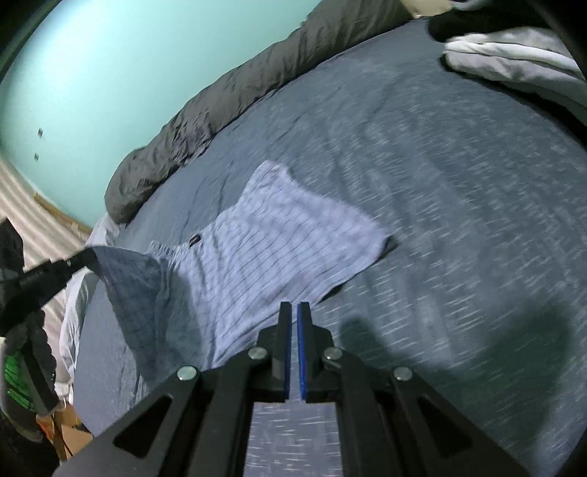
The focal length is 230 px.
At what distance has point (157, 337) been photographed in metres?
0.257

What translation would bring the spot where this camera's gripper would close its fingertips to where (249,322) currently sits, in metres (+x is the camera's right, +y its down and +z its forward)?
(-0.041, 0.025, 0.062)

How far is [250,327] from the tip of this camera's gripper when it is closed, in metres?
0.077

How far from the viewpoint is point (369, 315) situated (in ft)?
0.450

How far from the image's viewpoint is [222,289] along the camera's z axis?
23.7 cm

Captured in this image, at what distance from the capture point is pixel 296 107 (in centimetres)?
43.5

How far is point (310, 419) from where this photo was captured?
0.116 meters

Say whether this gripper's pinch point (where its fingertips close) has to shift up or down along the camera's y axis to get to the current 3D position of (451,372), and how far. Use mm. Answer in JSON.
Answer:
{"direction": "down", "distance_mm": 27}

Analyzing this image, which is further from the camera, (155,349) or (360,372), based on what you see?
(155,349)

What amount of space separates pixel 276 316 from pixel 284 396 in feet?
0.380

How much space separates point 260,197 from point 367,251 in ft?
0.528

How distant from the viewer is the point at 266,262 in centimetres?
21.9

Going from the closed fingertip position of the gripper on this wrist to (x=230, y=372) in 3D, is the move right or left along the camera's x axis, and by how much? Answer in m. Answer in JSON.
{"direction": "left", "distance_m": 0.023}

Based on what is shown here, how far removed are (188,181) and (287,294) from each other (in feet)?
1.886

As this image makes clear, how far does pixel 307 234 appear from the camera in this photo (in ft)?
0.685

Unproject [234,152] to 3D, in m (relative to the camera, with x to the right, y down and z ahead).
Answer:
(-0.143, -0.240, 0.492)

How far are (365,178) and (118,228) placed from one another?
4.474 feet

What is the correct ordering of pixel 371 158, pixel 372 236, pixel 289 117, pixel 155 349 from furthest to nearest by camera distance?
pixel 289 117
pixel 155 349
pixel 371 158
pixel 372 236

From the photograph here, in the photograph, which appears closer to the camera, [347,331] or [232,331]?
[347,331]

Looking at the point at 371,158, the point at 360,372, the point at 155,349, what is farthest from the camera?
the point at 155,349

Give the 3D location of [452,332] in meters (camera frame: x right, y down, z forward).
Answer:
(0.086, 0.043, 0.095)

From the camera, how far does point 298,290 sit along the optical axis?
0.588 feet

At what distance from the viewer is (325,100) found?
371mm

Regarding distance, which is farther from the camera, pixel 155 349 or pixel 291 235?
pixel 155 349

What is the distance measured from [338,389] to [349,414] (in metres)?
0.015

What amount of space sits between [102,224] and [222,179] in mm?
1150

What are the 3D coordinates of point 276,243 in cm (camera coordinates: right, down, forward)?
(-1.7, -1.0, 22.6)
